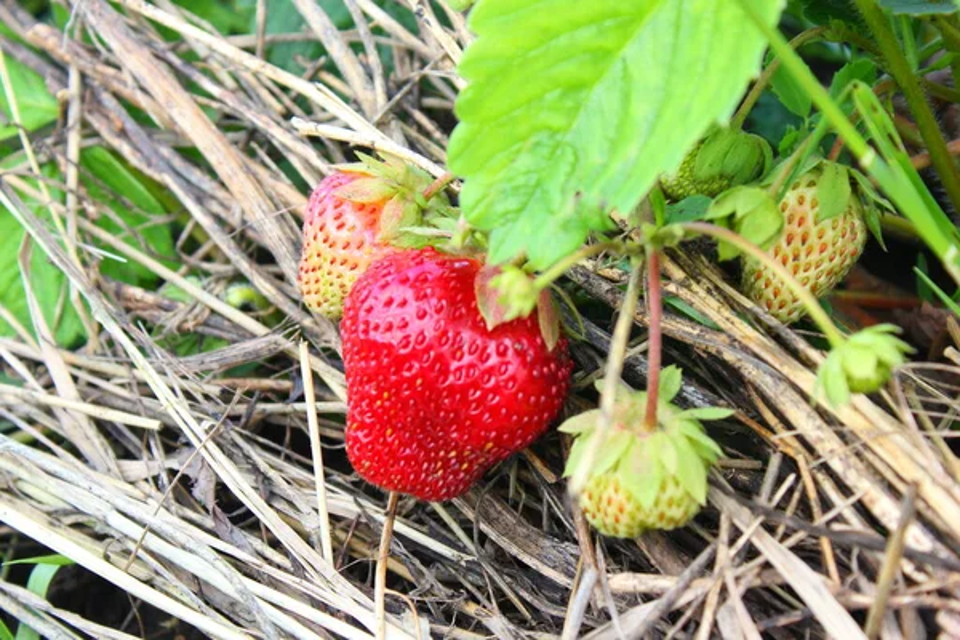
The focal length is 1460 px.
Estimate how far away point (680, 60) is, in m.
0.225
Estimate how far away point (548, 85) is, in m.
0.230
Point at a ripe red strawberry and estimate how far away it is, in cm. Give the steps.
Position in the image: (440, 376)
Edges: (396, 255), (476, 479)
Apparent span = sqrt((476 - 396)**2 + (479 - 255)**2) = 238 px
Physical span ~ 4.1 cm
Depth = focal length * physical span / apparent span = 1460 * 4.1 / 238 = 25.2 cm
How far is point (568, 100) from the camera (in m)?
0.230
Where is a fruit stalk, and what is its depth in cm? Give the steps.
Position in the image: (610, 378)
Edges: (576, 495), (640, 266)
Apparent span = sqrt((640 - 576)**2 + (495 - 266)**2) = 238 px
Physical span ~ 3.6 cm
Depth = focal length * physical span / apparent span = 1460 * 3.6 / 238 = 22.1 cm
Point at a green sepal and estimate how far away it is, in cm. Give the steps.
Position in the image: (861, 364)
Edges: (818, 396), (898, 338)
Apparent span = sqrt((898 - 818)**2 + (396 - 338)**2) = 99 px
Physical span ~ 1.4 cm
Depth = focal length * physical span / apparent span = 1460 * 1.4 / 99 = 20.6 cm
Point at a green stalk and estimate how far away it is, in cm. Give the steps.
Position in the image: (653, 338)
Edges: (652, 432), (655, 248)
Apparent span = sqrt((655 - 652)**2 + (432 - 248)**2) = 184 px
Physical span ~ 2.9 cm
Depth = focal length * physical span / apparent span = 1460 * 2.9 / 184 = 23.0 cm
